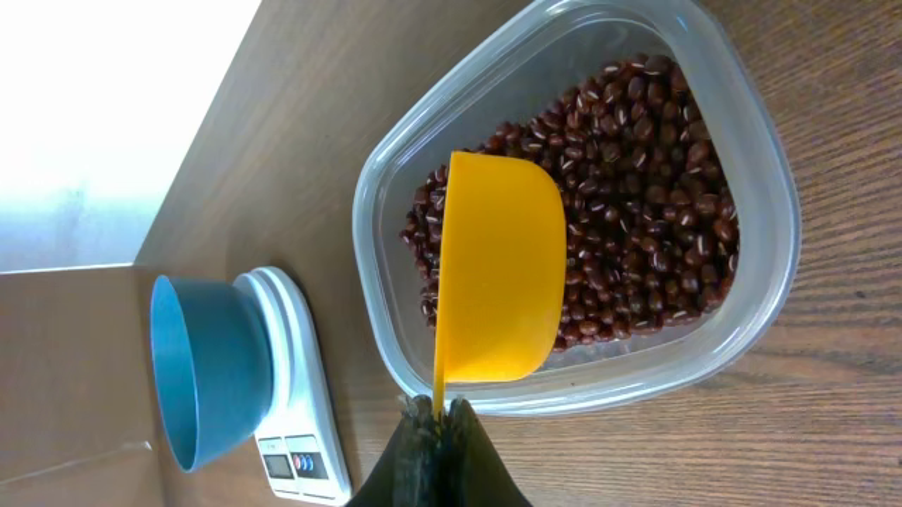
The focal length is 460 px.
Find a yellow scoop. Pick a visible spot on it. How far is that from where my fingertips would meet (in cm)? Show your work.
Where the fingertips would meet: at (445, 420), depth ≈ 9.5 cm
Yellow scoop: at (502, 269), depth ≈ 10.4 cm
Ahead = object depth - fingertip depth = 10.4 - 9.5 = 0.9 cm
Right of the fingertips ≈ 1.3 cm
Down from the fingertips ≈ -3.1 cm
Distance = √(ahead² + right² + down²) = √(0.9² + 1.3² + (-3.1)²) = 3.5 cm
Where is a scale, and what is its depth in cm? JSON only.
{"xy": [296, 434], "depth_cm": 40.1}
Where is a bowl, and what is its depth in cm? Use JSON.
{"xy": [553, 47], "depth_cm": 14.4}
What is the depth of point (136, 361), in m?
1.041
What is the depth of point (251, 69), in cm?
49.4
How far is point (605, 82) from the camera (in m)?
0.156
